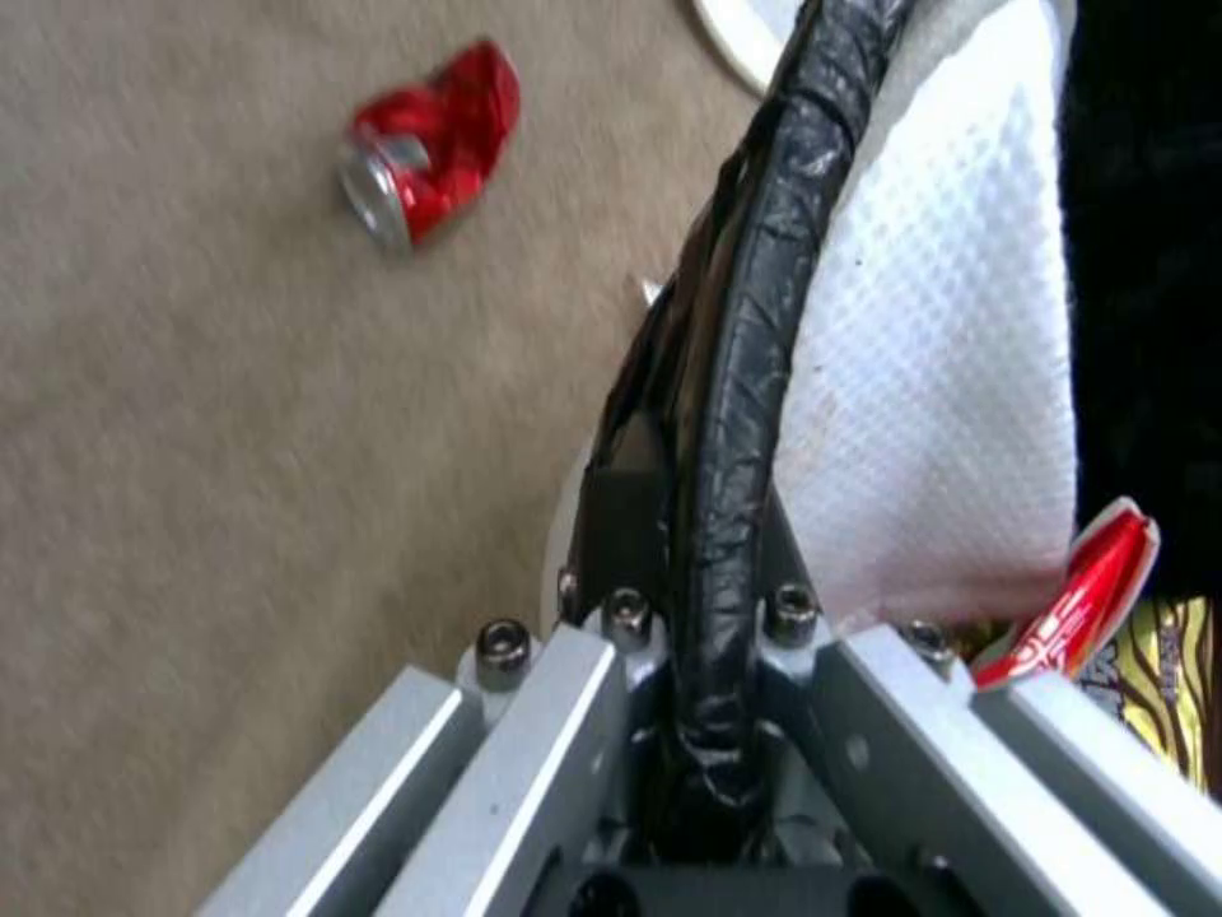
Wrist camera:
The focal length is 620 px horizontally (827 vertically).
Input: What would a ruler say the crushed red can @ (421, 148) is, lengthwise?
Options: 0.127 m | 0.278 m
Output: 0.127 m
